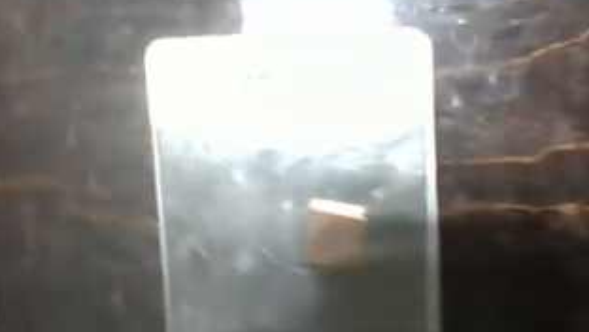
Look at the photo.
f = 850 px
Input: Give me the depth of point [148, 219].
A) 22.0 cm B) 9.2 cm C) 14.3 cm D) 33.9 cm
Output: D)
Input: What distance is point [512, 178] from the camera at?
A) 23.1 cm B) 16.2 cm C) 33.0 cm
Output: C)
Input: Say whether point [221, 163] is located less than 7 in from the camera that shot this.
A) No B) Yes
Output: A)
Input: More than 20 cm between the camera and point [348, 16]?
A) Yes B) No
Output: A)
